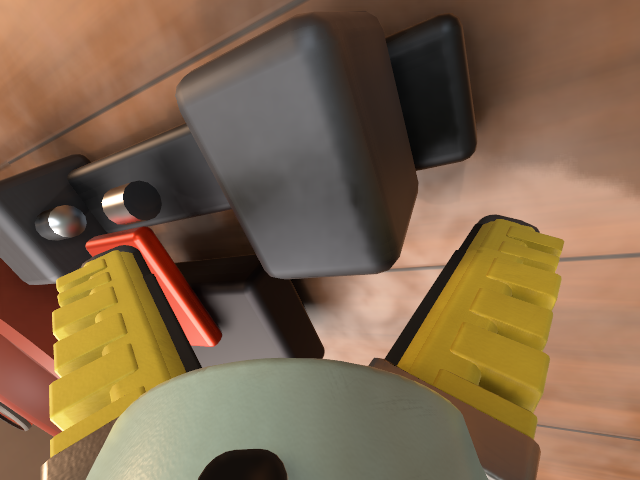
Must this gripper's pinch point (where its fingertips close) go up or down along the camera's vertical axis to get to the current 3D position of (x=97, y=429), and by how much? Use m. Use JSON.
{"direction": "down", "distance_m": 0.024}

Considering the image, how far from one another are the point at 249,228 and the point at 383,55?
0.223 feet

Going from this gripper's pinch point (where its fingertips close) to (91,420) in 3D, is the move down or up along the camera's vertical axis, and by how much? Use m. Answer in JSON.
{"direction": "down", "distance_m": 0.024}

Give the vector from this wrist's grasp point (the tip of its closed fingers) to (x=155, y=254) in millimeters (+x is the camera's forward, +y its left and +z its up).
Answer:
(40, 77, 2)

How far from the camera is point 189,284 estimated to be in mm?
190

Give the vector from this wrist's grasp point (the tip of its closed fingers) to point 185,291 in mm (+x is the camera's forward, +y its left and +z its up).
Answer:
(53, 67, -18)

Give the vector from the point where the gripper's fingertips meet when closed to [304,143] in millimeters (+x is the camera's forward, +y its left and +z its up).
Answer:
(-41, -1, 32)

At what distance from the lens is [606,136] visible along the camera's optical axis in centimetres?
12.0

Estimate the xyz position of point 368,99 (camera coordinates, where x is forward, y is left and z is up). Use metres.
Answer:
(0.081, -0.012, 0.036)

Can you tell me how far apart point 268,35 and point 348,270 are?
6.3cm

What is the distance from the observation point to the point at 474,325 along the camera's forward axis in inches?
2.64

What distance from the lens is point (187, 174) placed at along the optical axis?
173 mm

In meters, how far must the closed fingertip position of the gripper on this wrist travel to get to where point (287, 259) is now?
0.018

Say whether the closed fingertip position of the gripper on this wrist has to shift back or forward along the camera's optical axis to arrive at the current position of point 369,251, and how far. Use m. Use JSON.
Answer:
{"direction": "back", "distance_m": 0.029}

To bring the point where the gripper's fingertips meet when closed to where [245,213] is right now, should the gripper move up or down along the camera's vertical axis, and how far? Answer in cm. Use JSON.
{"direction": "up", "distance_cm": 1.7}

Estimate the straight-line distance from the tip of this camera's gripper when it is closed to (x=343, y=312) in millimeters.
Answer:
119

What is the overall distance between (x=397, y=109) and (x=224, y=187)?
63 mm

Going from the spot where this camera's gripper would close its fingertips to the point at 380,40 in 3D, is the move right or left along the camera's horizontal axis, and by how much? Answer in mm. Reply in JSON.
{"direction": "right", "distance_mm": 23}

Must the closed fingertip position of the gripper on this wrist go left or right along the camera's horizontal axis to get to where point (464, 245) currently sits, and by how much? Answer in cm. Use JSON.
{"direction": "right", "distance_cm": 4.7}

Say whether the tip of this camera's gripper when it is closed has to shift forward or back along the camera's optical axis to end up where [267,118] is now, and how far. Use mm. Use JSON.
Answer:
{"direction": "back", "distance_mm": 41}
